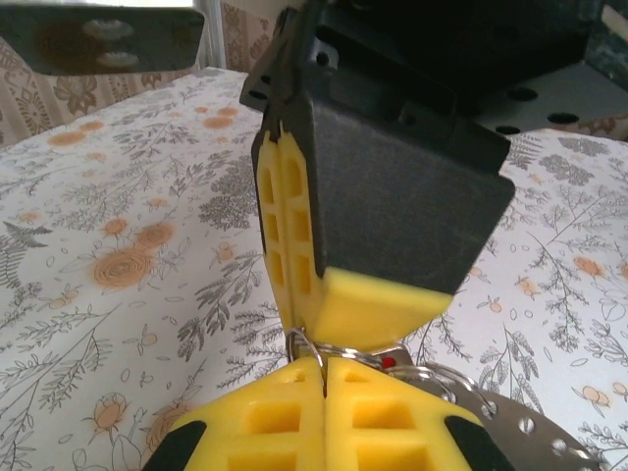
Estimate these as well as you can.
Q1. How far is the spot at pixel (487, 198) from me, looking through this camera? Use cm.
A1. 9.2 cm

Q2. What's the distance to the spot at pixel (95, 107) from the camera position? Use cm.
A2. 57.2 cm

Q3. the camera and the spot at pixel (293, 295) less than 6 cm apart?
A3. no

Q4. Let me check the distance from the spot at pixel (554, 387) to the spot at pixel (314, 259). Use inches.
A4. 8.7 in

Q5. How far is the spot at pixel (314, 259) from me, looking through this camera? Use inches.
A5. 3.2 in

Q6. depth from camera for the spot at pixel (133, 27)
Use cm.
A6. 9.4 cm

